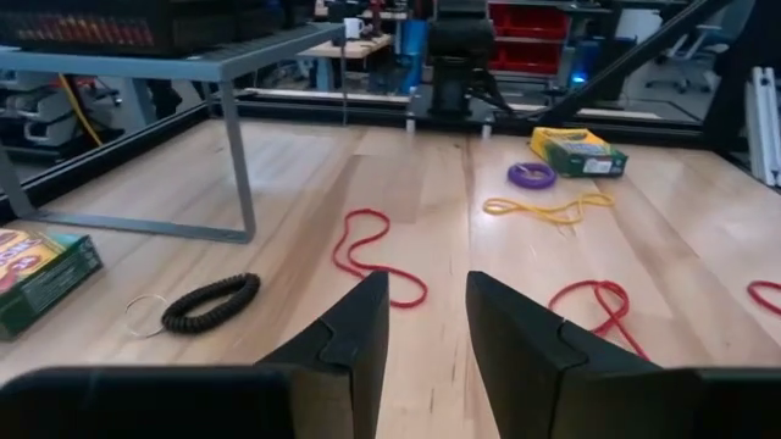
(1) Would rotating the camera to the left push the black coil further from the centre of view?
Solution: no
(2) Between the black coil and the image centre, which has the smaller pixel x-coordinate, the object or the centre?
Solution: the object
